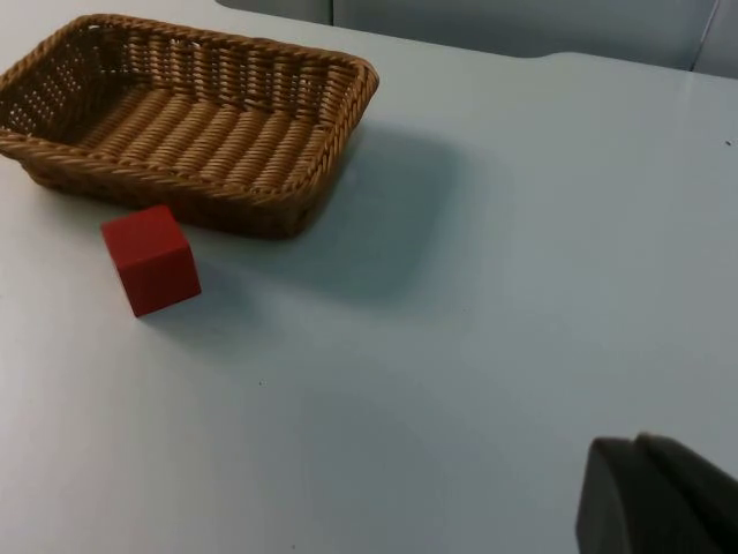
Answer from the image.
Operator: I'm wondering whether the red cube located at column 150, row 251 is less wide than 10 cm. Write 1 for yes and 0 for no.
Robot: 1
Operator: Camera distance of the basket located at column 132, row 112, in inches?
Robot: 25.8 in
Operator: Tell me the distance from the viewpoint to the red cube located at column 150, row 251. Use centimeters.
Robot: 46.6 cm
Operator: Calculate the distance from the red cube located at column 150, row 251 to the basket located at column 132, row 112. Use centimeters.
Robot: 24.7 cm
